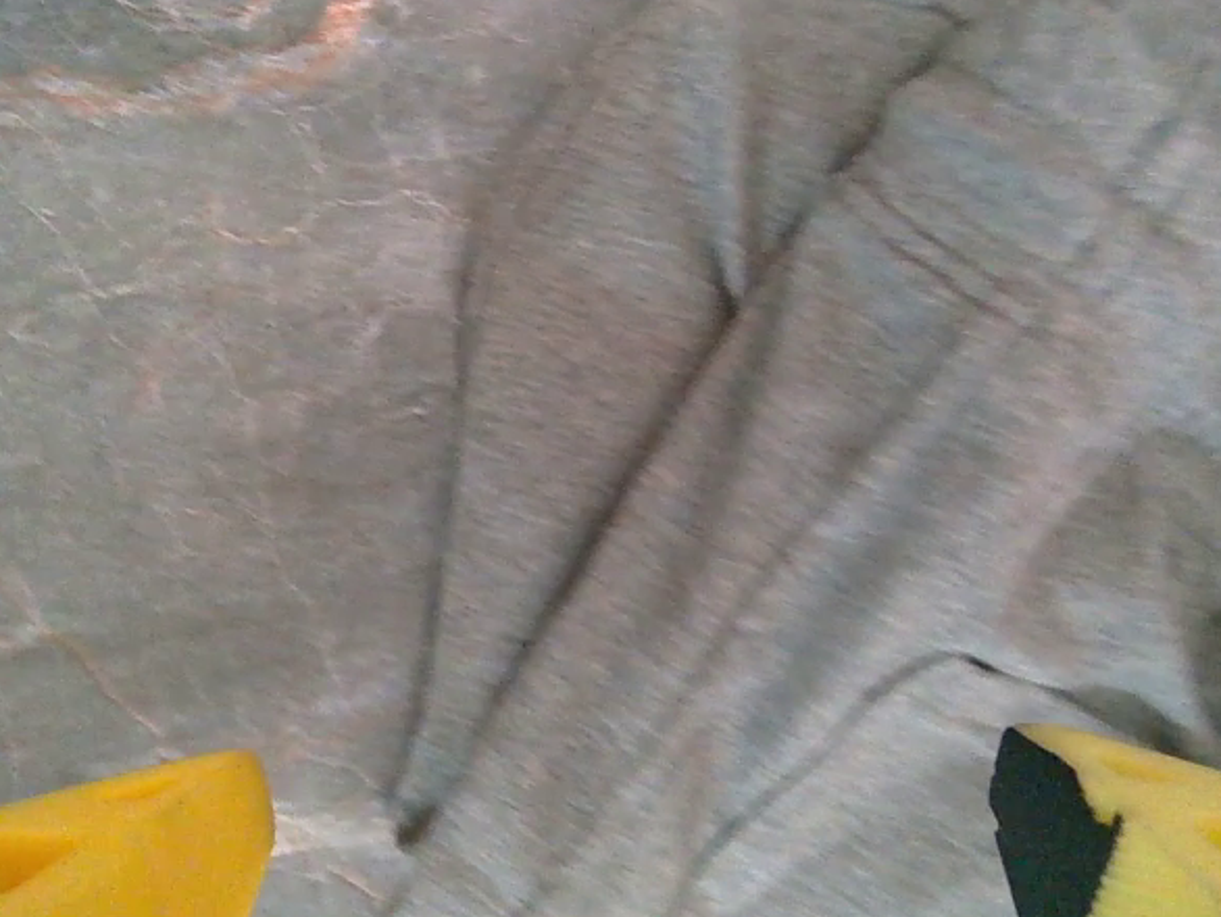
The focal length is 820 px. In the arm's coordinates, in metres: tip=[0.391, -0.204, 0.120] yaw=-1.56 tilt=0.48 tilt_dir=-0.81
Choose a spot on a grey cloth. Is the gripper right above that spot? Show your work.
Grey cloth: pixel (874, 434)
Where the gripper would land: (480, 574)
Offset right in the picture ~ 0.075 m
Offset up in the picture ~ 0.030 m
Picture right, in the arm's axes = (cos(yaw), sin(yaw)) = (cos(-1.56), sin(-1.56)) = (0.011, -1.000)
Picture up, in the arm's axes = (-sin(yaw), cos(yaw)) = (1.000, 0.011)
Move = offset right * picture right + offset up * picture up = 0.075 * (0.011, -1.000) + 0.030 * (1.000, 0.011) = (0.031, -0.075) m
Goal = tip + move = (0.391, -0.204) + (0.031, -0.075) = (0.422, -0.279) m
Distance to move = sqrt(0.031**2 + (-0.075)**2) = 0.081 m
Lined up (within 0.02 m)? 0.081 >= 0.02, so no
